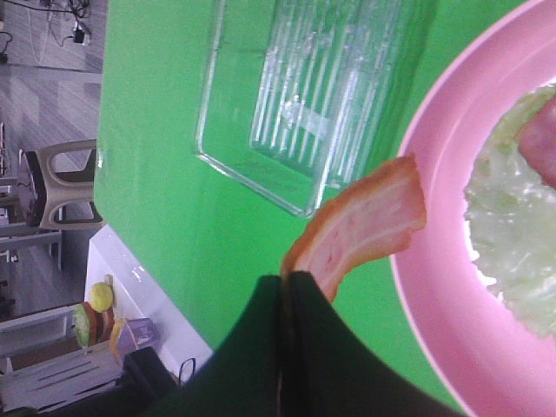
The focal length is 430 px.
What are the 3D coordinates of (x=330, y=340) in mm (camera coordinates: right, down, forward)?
(10, 28, 83)

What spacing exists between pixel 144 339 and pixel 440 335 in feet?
3.181

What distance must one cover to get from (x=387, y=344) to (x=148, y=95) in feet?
1.225

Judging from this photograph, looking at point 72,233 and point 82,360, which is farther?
point 72,233

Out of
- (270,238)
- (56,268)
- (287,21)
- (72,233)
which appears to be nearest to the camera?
(287,21)

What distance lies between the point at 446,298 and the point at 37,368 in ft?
4.007

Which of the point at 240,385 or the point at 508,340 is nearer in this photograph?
the point at 240,385

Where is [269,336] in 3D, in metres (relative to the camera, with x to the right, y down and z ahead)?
(-0.002, 0.028, 0.085)

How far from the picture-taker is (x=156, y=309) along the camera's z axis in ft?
3.490

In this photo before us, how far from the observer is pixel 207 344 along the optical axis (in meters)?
0.445

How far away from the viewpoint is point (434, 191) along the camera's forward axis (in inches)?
9.10

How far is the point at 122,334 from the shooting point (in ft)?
3.538

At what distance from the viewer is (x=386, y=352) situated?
0.915 feet

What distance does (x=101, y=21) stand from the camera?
8.355 feet

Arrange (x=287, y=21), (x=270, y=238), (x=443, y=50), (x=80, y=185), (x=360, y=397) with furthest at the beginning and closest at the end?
(x=80, y=185)
(x=270, y=238)
(x=287, y=21)
(x=443, y=50)
(x=360, y=397)

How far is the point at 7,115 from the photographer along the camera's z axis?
14.315 ft

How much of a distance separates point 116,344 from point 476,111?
112.4cm

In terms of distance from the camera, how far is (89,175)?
2212 mm

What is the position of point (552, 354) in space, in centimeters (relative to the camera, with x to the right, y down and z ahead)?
(12.5, 7.3, 20.0)

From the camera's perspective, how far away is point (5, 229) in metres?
3.461

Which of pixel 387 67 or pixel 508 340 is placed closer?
pixel 508 340

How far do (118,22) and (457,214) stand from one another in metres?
0.489

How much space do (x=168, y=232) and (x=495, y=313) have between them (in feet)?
1.164
